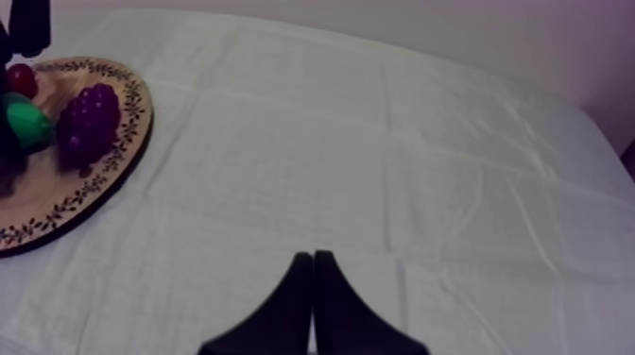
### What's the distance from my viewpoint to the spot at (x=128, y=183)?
11.7 inches

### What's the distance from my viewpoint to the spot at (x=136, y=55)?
17.0 inches

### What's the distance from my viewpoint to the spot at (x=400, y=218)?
13.9 inches

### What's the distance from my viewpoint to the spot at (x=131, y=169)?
12.1 inches

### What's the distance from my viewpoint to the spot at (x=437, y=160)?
16.8 inches

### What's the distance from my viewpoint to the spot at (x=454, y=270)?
12.9 inches

